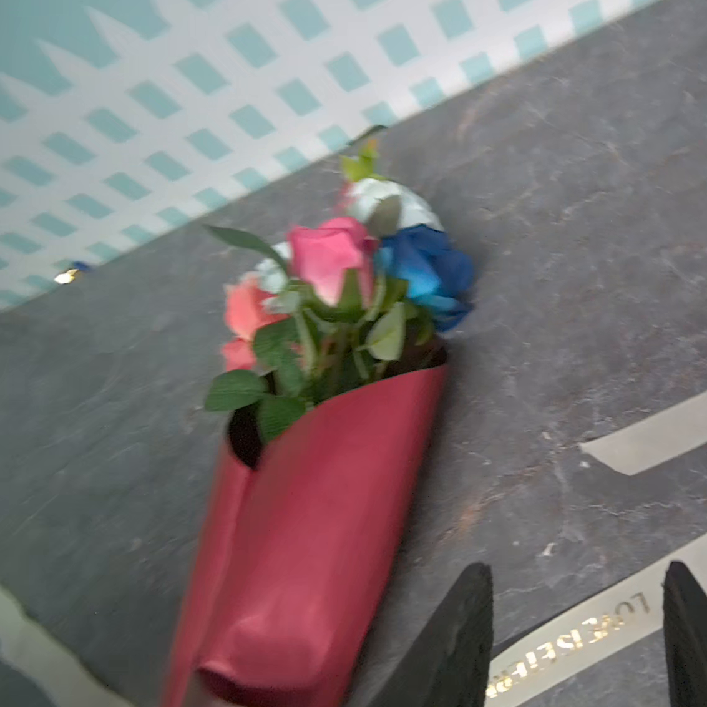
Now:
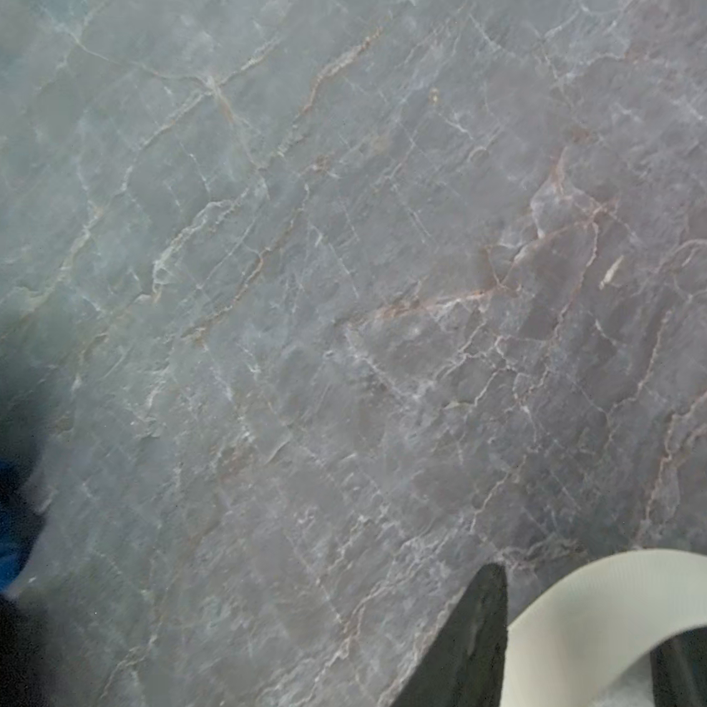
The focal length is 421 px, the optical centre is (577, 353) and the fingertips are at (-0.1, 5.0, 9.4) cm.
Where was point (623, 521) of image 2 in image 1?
out of view
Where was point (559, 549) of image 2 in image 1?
out of view
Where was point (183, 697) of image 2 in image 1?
[538, 389]
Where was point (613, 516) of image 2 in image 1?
out of view
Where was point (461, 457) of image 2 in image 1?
out of view
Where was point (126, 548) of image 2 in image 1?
[519, 324]
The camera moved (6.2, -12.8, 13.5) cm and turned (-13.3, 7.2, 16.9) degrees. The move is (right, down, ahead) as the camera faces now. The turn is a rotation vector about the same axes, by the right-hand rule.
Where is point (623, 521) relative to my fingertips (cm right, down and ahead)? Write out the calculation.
In image 1: out of view, so can't triangulate
Estimated depth ≈ 10.2 cm
Right of the camera ≈ 1.1 cm
Down from the camera ≈ 3.8 cm
From the fingertips = (right, down, depth) - fingertips = (1.1, 3.8, 10.2) - (-0.1, 5.0, 9.4) = (1.2, -1.2, 0.8) cm
If I closed now, would that point be between the fingertips? maybe
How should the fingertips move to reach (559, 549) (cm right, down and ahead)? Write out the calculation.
In image 1: out of view, so can't triangulate
Estimated depth ≈ 10.5 cm
Right of the camera ≈ -0.4 cm
Down from the camera ≈ 4.6 cm
From the fingertips = (right, down, depth) - fingertips = (-0.4, 4.6, 10.5) - (-0.1, 5.0, 9.4) = (-0.3, -0.4, 1.1) cm
If I closed now, would that point be between the fingertips? maybe
